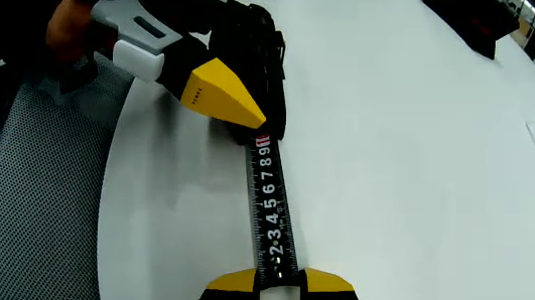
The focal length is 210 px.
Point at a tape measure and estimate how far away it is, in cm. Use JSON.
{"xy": [276, 264], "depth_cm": 10.5}
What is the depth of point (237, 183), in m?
0.154
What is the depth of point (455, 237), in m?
0.118
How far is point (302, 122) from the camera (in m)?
0.172
